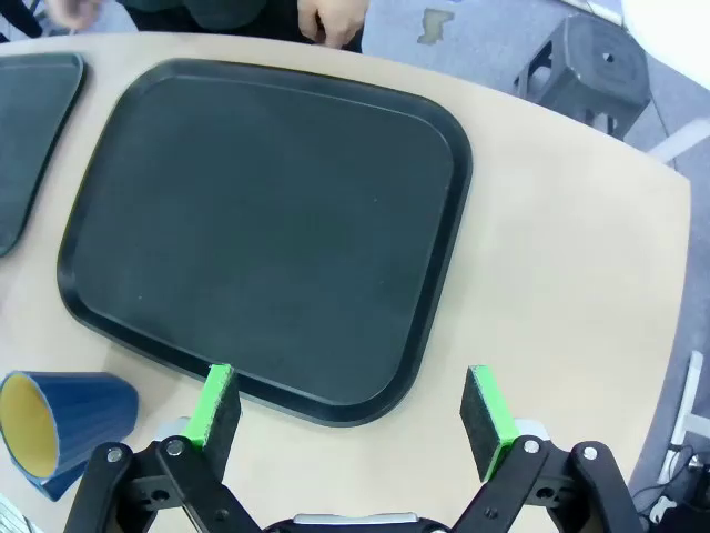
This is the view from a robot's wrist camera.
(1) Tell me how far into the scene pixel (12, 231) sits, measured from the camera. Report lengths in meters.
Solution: About 0.337 meters from the camera.
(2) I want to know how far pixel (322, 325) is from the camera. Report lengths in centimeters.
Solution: Maybe 30.2 centimeters.
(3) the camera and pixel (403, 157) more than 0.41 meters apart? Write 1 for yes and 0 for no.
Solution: 0
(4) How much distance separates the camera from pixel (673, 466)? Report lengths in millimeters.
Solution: 1017 millimeters.
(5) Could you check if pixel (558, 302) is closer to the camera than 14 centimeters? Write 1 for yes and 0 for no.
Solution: 0
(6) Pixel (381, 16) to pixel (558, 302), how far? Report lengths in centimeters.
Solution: Somewhere around 141.2 centimeters.
